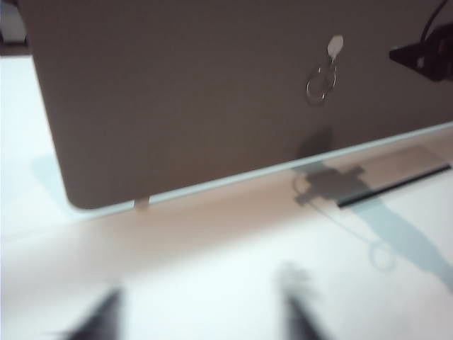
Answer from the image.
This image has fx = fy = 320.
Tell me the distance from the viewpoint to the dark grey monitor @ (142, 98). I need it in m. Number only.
0.384

